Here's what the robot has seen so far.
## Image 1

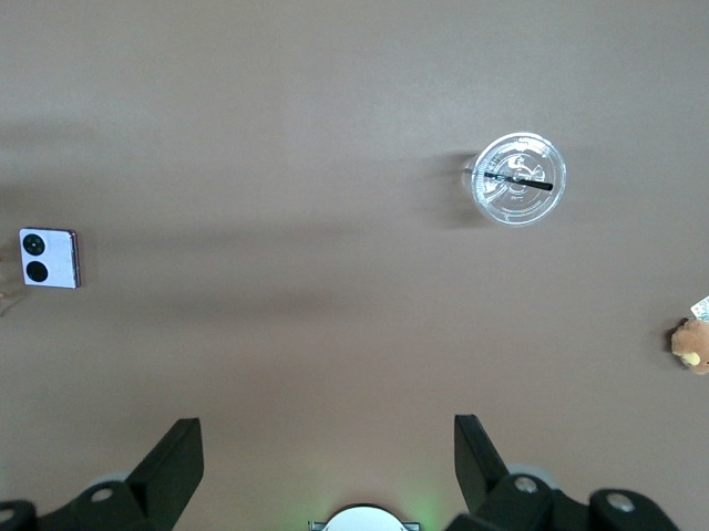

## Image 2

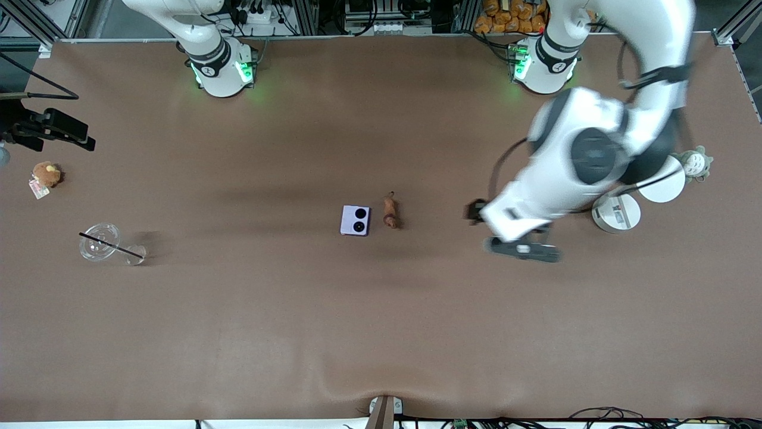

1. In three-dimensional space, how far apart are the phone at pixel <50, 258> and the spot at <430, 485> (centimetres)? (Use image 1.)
~67.5 cm
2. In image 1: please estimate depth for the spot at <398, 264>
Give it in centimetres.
~61.3 cm
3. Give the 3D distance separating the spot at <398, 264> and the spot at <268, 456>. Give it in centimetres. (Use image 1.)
~37.9 cm
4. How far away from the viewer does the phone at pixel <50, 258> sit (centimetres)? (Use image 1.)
~60.7 cm
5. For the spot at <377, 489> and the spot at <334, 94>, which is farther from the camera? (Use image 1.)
The spot at <377, 489>
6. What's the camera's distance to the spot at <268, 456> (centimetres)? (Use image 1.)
~69.3 cm
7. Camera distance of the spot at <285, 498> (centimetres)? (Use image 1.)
~71.1 cm
